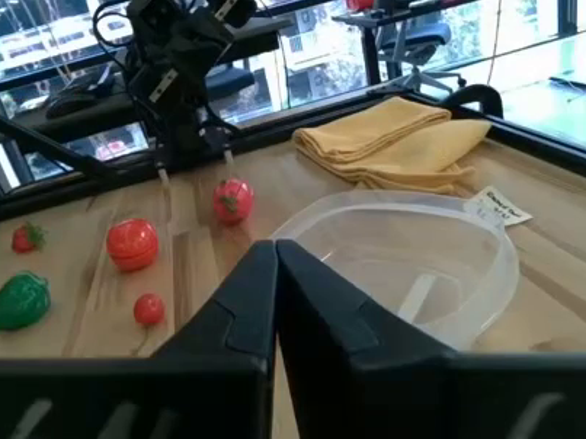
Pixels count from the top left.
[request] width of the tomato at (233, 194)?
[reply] About 4.5 cm.
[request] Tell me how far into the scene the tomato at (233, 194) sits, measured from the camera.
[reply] The tomato at (233, 194) sits about 52.7 cm away.
